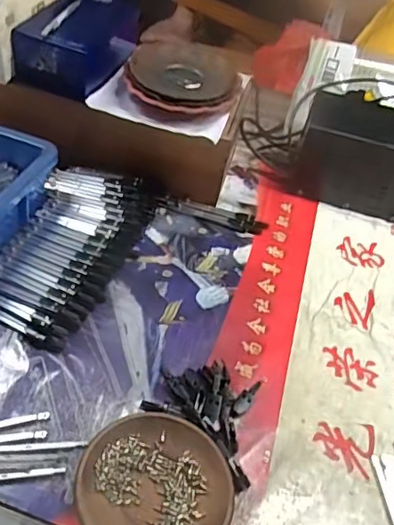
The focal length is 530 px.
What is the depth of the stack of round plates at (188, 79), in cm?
60.4
